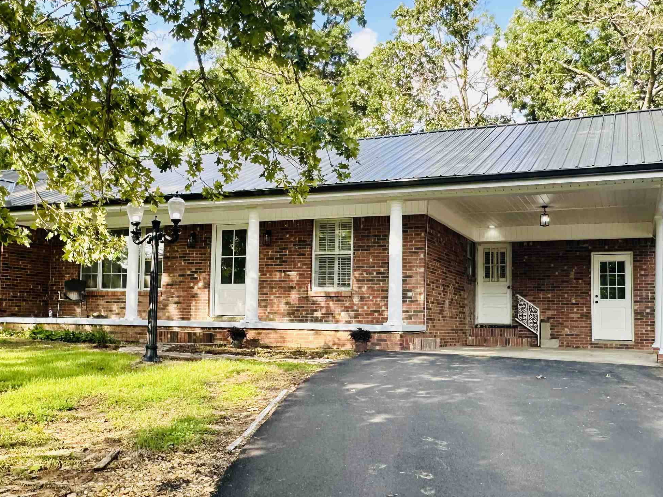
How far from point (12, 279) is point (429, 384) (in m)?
10.5

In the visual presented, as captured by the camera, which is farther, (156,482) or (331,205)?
(331,205)

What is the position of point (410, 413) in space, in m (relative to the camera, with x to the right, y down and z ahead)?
(0.74, 1.56, 5.57)

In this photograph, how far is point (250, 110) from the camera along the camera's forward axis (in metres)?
4.97

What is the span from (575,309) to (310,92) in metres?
9.89

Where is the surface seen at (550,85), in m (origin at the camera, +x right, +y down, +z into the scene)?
(8.67, -6.48, 24.34)

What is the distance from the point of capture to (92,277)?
1362cm

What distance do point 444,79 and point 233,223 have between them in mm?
17520

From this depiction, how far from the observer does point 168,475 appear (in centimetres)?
407

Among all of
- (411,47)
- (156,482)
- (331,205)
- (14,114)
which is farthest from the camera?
(411,47)

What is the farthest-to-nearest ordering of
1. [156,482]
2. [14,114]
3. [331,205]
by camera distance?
[331,205]
[14,114]
[156,482]

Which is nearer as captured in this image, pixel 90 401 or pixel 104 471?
pixel 104 471

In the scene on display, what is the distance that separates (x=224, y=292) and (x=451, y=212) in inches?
195

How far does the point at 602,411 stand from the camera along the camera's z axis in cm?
582

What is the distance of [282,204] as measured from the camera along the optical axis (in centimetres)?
1091

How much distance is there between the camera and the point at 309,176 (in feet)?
17.2

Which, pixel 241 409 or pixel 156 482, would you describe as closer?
pixel 156 482

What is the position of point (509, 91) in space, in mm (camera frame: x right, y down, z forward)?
(7475, -6651, 25745)

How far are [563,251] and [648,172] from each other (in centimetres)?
484

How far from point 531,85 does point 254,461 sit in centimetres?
2355

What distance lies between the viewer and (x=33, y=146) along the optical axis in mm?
5772

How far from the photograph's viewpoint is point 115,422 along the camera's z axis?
17.1 ft

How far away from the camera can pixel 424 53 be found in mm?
26758
